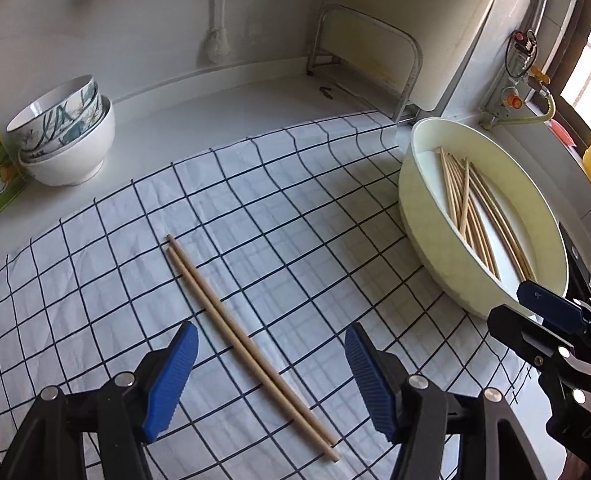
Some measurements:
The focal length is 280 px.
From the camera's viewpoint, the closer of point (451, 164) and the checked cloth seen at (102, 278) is the checked cloth seen at (102, 278).
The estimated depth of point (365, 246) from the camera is 28.0 cm.
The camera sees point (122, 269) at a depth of 21.8 cm.
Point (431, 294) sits 26.3 cm from the camera.
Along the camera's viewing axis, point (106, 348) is 17.9 cm out.
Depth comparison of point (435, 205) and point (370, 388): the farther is point (435, 205).
